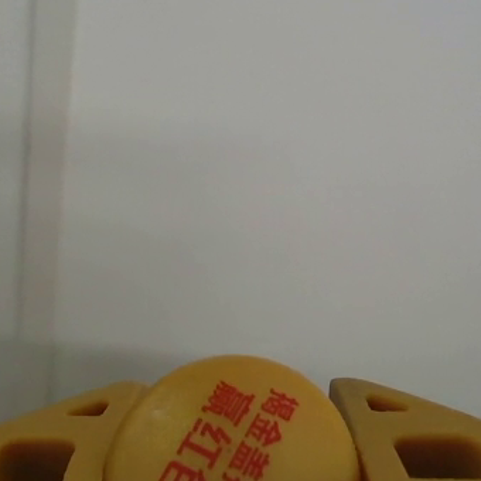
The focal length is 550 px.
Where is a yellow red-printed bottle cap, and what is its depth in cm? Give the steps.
Location: (234, 454)
Edges: (111, 451), (354, 451)
Apparent size = 354 - 111 = 243 px
True size ≈ 2.8 cm
Distance = focal length × true size / apparent size = 550 × 2.8 / 243 = 6.3 cm
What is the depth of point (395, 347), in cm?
53.9
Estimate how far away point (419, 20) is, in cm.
38.3
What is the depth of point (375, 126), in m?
0.42
